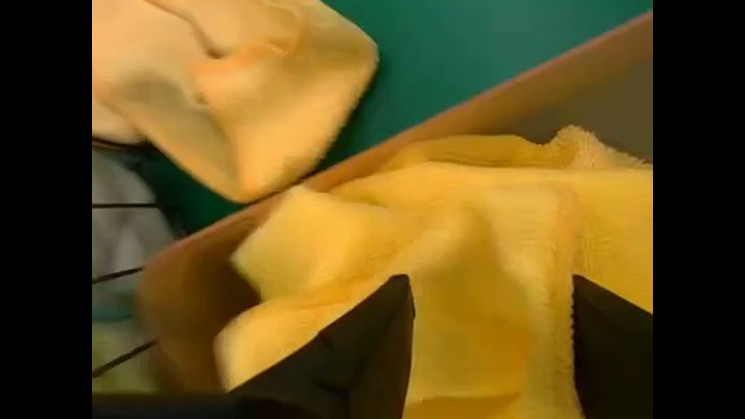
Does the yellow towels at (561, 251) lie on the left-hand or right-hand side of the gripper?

Right

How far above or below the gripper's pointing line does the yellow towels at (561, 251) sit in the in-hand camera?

Up: 1.1 cm

